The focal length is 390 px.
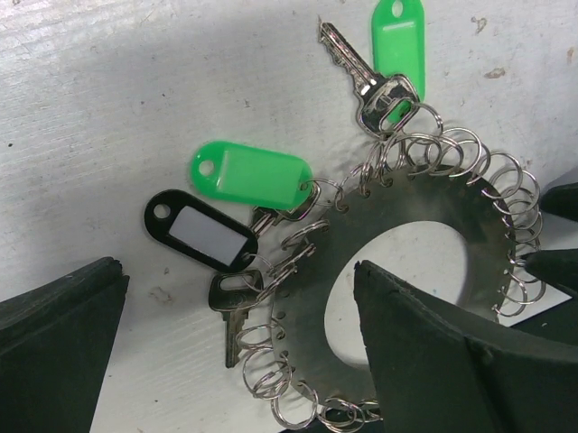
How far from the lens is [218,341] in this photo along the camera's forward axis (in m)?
0.175

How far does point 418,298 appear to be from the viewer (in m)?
0.105

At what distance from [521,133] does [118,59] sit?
0.185 m

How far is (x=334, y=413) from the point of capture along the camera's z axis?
22.2cm

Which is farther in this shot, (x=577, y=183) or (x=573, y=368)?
(x=577, y=183)

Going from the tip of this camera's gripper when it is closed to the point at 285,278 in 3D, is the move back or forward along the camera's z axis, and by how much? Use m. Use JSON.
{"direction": "forward", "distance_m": 0.028}

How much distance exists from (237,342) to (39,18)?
0.146 metres

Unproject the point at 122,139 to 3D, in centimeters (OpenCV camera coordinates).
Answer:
(-5.8, -2.7, 13.1)

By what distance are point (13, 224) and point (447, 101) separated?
0.180 m

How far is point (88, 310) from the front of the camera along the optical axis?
111 millimetres

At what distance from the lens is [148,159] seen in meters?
0.137

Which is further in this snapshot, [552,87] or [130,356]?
[552,87]

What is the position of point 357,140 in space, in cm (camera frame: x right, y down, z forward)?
(2.8, -3.2, 16.7)

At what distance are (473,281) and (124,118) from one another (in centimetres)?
19.6

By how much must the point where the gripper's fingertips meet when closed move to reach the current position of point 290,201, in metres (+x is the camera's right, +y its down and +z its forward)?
(0.020, -0.025, 0.011)

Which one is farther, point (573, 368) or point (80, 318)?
point (80, 318)

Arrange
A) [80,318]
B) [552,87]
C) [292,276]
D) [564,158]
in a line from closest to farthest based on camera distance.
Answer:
[80,318]
[292,276]
[552,87]
[564,158]

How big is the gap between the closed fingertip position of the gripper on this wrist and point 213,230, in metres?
0.018

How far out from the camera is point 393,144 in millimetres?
174

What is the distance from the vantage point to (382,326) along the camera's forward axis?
0.117 meters

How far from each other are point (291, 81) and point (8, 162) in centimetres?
10.2

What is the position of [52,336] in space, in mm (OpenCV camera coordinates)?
(-59, 30, 91)

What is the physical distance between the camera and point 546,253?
0.630 ft

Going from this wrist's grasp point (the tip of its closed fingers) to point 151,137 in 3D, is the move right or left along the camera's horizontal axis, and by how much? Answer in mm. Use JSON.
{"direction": "left", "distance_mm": 29}

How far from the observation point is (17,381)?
7.7 centimetres

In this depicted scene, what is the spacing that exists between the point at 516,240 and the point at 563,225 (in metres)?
0.040

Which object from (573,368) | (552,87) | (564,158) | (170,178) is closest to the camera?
(573,368)
